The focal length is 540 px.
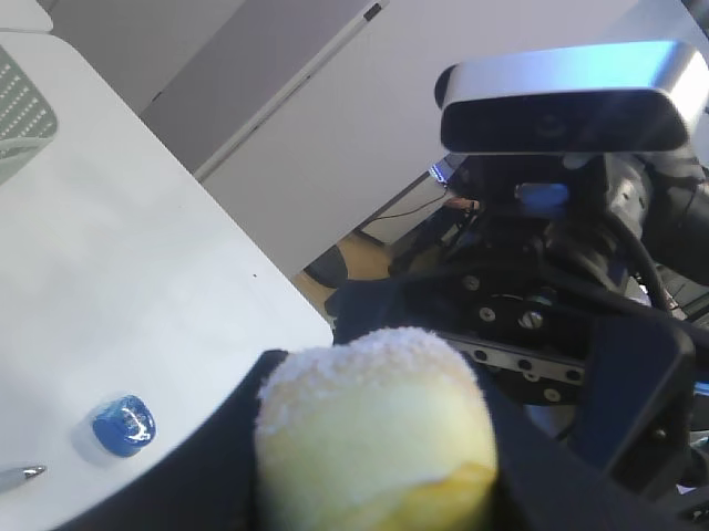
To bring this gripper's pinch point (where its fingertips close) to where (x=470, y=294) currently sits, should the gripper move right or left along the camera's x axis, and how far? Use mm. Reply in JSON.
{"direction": "right", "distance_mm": 38}

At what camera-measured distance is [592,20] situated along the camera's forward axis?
1200 millimetres

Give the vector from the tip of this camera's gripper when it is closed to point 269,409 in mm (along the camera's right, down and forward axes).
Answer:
(-16, -5, -32)

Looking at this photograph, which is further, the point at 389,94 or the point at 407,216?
the point at 407,216

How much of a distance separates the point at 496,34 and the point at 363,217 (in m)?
0.541

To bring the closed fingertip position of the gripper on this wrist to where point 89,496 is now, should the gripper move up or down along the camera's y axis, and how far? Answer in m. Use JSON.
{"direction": "down", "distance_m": 0.131}

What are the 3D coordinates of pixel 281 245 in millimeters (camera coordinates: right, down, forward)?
(-202, -6, 1492)

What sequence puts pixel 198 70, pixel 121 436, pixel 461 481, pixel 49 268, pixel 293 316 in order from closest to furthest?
pixel 461 481 < pixel 121 436 < pixel 49 268 < pixel 293 316 < pixel 198 70

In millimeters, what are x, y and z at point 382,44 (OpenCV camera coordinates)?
(63, -469, 1267)

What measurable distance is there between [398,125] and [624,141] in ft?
3.908

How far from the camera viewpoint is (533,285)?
0.596 ft

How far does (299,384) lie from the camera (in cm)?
9.0

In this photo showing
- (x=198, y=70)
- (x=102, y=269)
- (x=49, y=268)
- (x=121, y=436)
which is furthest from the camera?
(x=198, y=70)

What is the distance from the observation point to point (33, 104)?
1.387ft

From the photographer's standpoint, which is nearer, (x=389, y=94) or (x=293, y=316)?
(x=293, y=316)

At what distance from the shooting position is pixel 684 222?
280 millimetres

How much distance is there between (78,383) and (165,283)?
0.154 m

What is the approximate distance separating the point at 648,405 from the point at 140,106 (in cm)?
179.4

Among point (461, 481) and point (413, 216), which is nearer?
point (461, 481)

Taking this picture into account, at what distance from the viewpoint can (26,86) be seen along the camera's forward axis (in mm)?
423

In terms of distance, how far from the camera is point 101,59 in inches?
64.54

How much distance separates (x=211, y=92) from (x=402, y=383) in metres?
1.557

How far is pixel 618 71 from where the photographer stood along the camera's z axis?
0.160 meters

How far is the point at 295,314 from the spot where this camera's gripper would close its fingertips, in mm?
583

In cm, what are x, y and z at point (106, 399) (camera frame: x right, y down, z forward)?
(-18.7, 11.5, 41.3)

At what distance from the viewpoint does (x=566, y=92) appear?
16.3 centimetres

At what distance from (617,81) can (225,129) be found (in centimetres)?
136.5
